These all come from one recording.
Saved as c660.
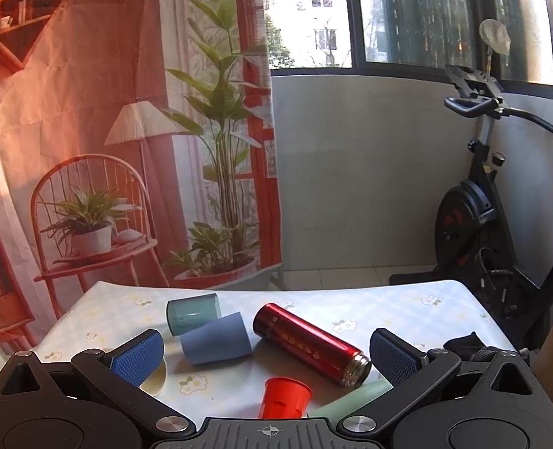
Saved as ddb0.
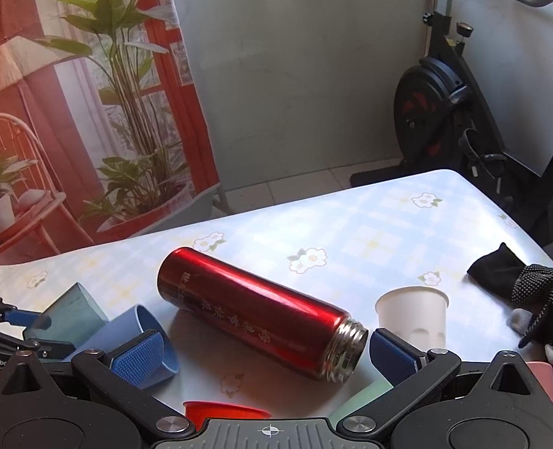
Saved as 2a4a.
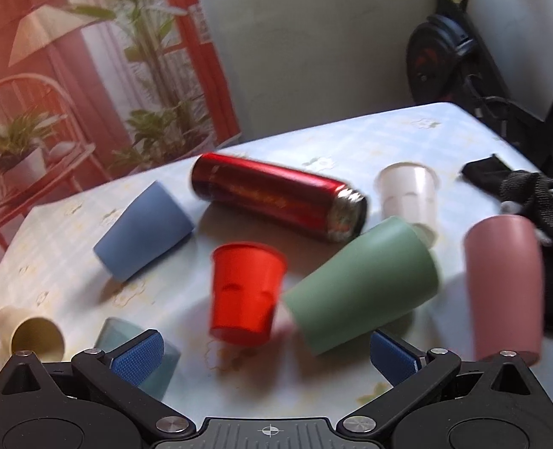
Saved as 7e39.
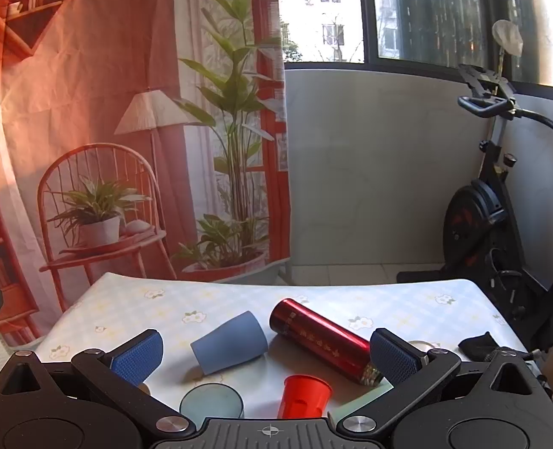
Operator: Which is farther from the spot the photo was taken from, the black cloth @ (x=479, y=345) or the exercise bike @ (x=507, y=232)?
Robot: the exercise bike
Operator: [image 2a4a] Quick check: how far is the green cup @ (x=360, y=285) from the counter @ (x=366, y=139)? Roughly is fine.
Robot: around 302 millimeters
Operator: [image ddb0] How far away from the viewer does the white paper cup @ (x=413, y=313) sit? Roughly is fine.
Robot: around 220 millimeters
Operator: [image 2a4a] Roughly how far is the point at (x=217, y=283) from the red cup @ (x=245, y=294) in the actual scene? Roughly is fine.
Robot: around 28 millimeters
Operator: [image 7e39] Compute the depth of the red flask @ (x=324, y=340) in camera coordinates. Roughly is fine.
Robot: around 434 millimeters
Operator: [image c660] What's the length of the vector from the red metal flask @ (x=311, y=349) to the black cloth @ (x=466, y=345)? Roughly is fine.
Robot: around 274 millimeters
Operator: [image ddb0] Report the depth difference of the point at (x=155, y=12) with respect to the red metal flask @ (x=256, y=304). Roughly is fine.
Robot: around 479 millimeters
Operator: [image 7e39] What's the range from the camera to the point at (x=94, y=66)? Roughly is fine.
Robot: around 741 millimeters
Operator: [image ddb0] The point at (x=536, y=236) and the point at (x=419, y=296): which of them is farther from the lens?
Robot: the point at (x=536, y=236)
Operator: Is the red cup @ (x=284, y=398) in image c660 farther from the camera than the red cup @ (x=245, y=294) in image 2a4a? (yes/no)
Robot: yes
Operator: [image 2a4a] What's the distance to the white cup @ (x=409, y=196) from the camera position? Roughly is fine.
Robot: around 264 millimeters
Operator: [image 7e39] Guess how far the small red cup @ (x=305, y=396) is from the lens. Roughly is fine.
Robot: around 340 millimeters
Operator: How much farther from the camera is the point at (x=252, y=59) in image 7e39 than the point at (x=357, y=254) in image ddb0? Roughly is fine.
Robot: 644 millimeters
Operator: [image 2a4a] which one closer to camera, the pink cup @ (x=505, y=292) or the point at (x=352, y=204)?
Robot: the pink cup @ (x=505, y=292)
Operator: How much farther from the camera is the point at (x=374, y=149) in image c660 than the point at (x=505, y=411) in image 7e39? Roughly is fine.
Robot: 1398 millimeters
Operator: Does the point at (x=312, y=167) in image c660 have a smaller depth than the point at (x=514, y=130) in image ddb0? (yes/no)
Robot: no
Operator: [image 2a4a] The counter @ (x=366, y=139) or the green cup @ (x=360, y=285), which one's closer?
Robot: the green cup
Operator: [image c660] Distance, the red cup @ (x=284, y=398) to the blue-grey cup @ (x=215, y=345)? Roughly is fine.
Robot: around 147 millimeters
